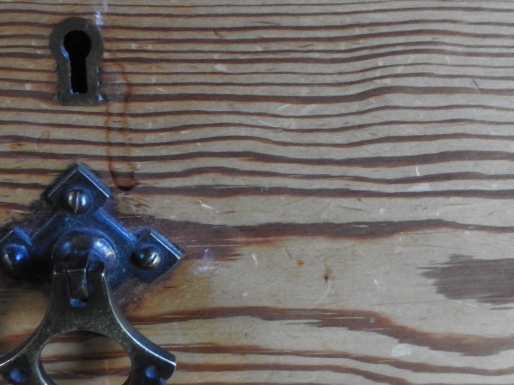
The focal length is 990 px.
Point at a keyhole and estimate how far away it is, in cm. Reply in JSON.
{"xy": [77, 61], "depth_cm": 30.0}
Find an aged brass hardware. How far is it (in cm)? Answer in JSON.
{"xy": [83, 294], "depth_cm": 28.8}
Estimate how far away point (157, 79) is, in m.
0.30
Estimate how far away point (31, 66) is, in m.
0.30
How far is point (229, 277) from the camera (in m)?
0.32
